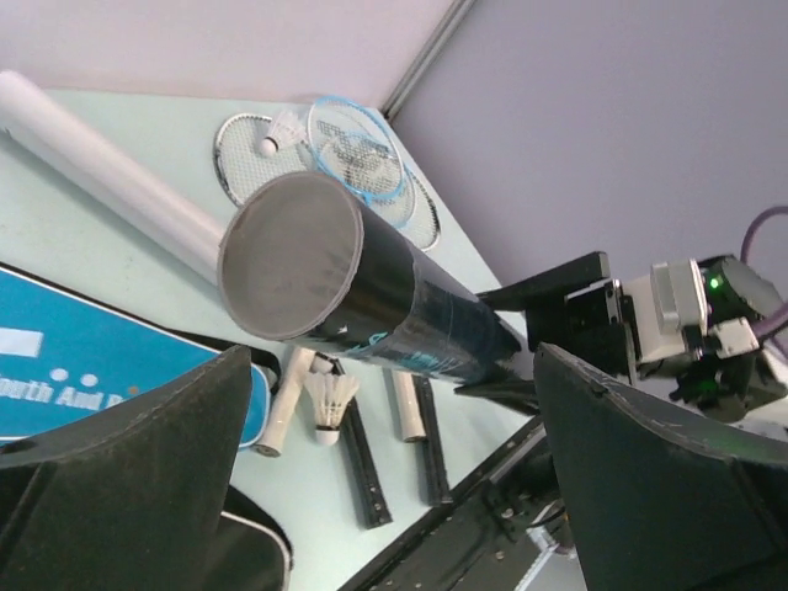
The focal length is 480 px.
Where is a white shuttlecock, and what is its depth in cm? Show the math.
Position in the image: (286, 132)
Edges: (273, 120), (286, 146)
Size in pixels = √((286 - 273)² + (146 - 120)²) = 29 px
Physical size ≈ 4.4 cm
Depth = focal length · physical size / size in pixels = 480 · 4.4 / 29 = 72.8 cm
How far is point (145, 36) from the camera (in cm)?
62.9
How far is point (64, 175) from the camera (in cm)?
53.8
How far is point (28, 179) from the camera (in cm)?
53.3
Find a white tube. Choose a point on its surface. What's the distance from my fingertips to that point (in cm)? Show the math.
Where the fingertips would meet: at (392, 356), depth ≈ 14.9 cm
White tube: at (37, 122), depth ≈ 51.7 cm
Forward = object depth - fingertip depth = 51.7 - 14.9 = 36.8 cm
Right of the fingertips ≈ -39.0 cm
Down from the fingertips ≈ -20.9 cm
Total distance = √(forward² + right² + down²) = √(36.8² + (-39.0)² + (-20.9)²) = 57.6 cm
